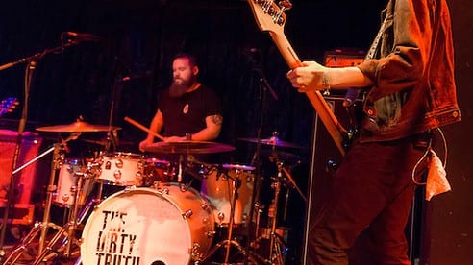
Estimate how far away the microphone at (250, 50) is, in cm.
406.6
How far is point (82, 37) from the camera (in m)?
4.336
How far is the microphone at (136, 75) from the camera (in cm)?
525.0
